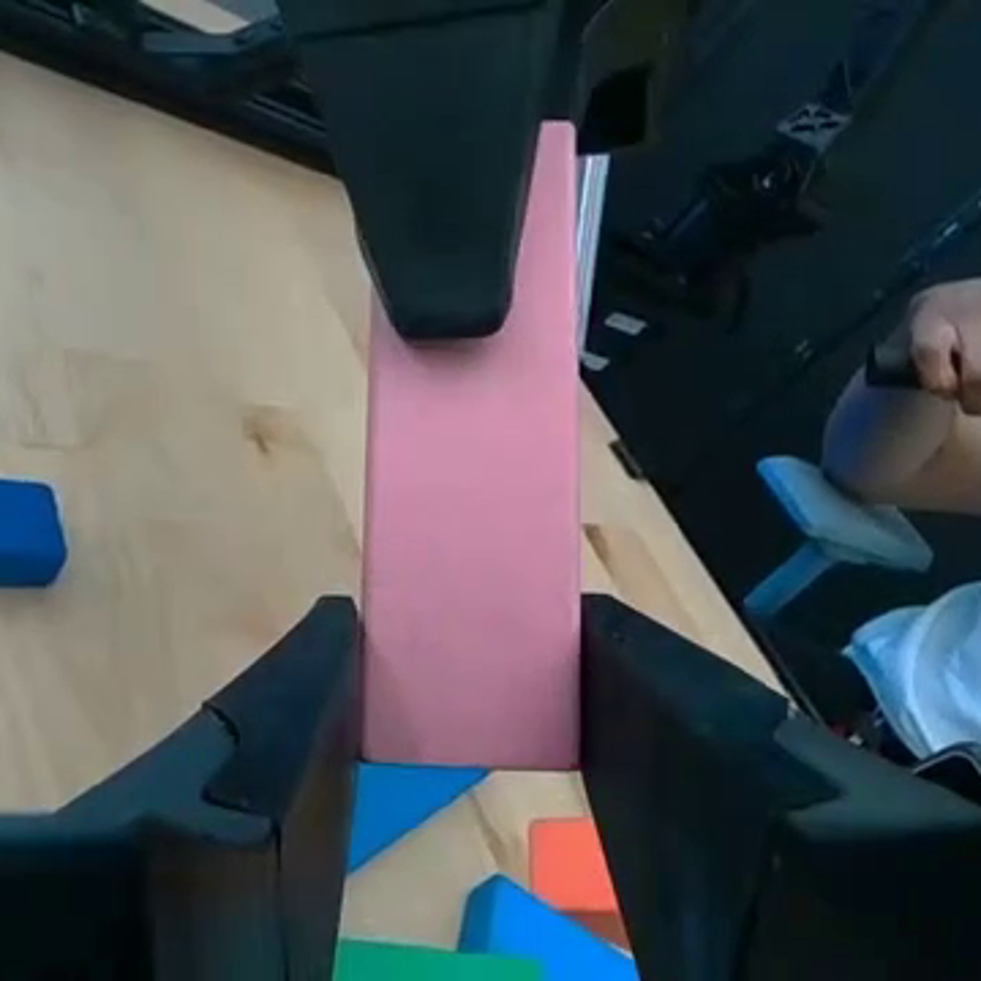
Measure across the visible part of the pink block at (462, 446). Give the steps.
Actual size: about 2.3 cm
Opposite edges: (369, 446), (576, 446)
Apparent size = 576 - 369 = 207 px
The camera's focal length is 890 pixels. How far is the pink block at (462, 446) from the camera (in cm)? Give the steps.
Depth = focal length * actual size / apparent size = 890 * 2.3 / 207 = 9.9 cm
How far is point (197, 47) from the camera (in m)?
0.451
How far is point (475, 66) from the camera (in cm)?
9.4
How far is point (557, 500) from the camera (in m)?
0.098
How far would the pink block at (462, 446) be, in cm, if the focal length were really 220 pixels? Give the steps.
Depth = focal length * actual size / apparent size = 220 * 2.3 / 207 = 2.4 cm
